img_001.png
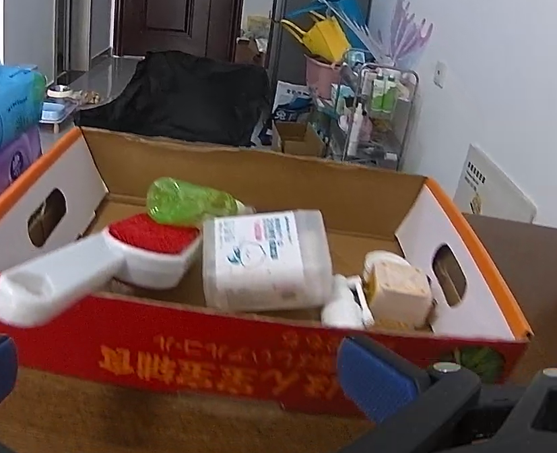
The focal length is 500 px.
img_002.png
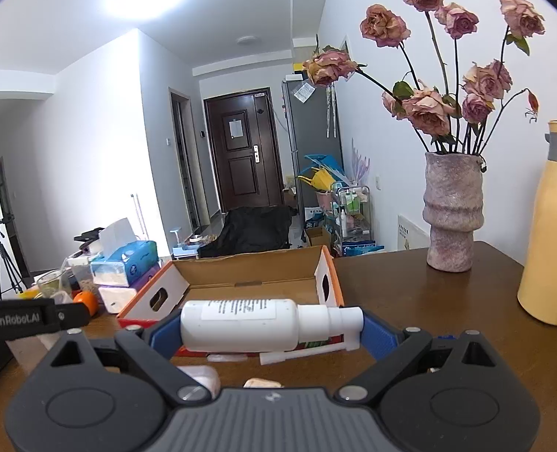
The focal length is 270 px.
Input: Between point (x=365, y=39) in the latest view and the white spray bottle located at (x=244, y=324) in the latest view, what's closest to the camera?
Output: The white spray bottle located at (x=244, y=324) in the latest view.
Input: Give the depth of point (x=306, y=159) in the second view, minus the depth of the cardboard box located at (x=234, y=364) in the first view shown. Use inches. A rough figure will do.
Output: 103 inches.
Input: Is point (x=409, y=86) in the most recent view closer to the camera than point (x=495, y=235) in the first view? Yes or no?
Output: Yes.
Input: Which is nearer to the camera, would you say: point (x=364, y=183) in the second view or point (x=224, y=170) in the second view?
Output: Point (x=364, y=183) in the second view.
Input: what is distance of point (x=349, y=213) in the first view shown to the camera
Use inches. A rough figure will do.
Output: 18 inches.
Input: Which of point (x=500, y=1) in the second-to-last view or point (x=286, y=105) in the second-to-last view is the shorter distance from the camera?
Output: Point (x=500, y=1) in the second-to-last view.
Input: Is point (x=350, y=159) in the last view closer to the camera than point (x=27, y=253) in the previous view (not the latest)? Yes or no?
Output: No.
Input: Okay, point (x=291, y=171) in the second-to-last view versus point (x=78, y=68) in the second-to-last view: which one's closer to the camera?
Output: Point (x=291, y=171) in the second-to-last view.
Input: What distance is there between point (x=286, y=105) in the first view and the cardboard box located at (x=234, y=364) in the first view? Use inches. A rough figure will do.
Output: 100 inches.
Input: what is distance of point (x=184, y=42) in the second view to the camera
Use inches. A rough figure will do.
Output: 112 inches.
